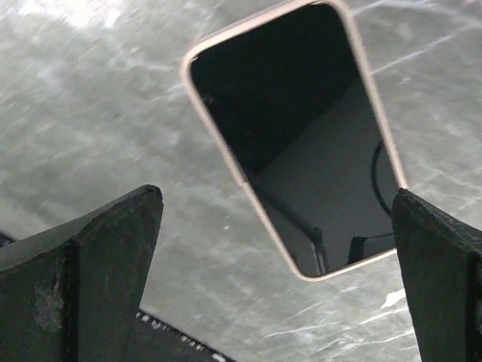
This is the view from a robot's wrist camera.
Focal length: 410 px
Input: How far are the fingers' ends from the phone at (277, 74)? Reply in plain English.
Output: 6.4 cm from the fingertips.
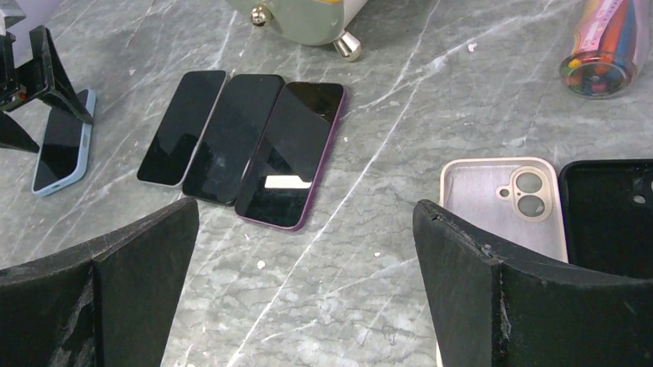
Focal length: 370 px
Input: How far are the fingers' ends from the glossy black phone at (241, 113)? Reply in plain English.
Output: 25.5 cm from the fingertips.
